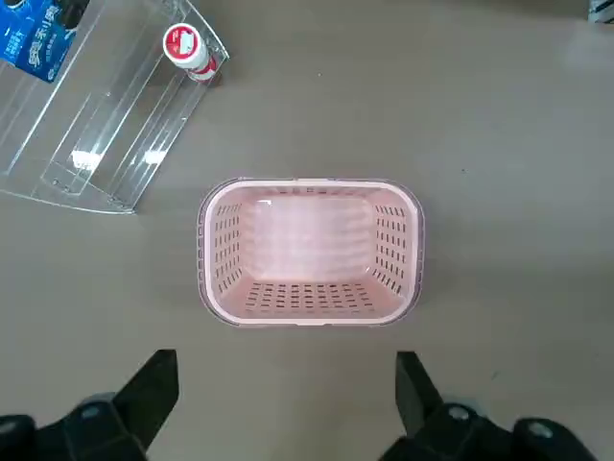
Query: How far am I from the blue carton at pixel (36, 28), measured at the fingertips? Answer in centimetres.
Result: 43.9
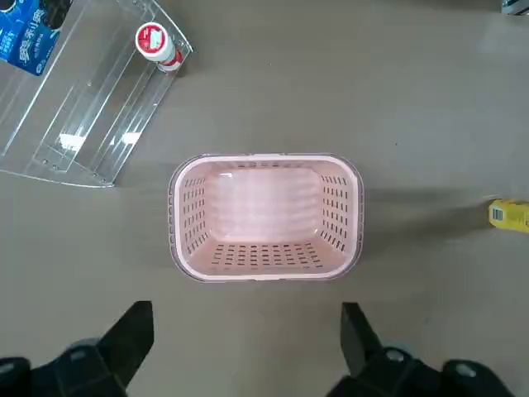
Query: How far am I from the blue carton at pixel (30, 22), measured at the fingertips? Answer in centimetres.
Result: 44.2
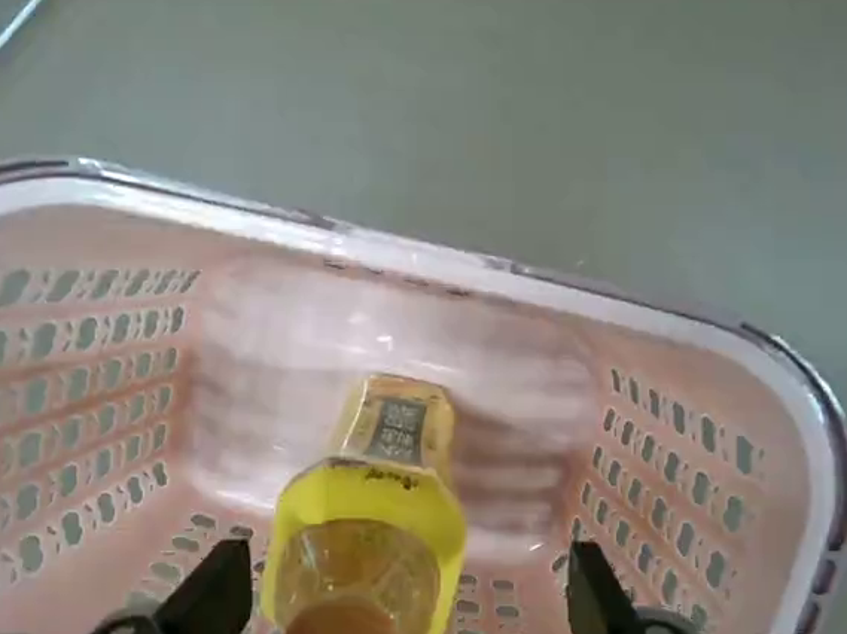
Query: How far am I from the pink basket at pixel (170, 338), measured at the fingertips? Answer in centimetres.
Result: 21.2
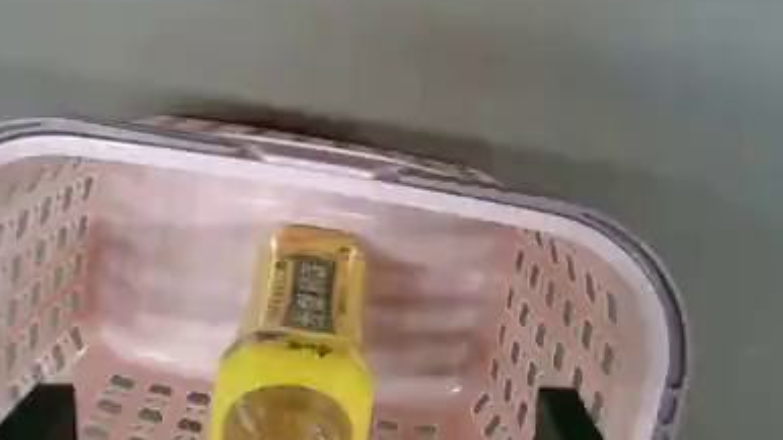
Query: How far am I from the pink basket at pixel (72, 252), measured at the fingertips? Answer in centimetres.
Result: 30.3
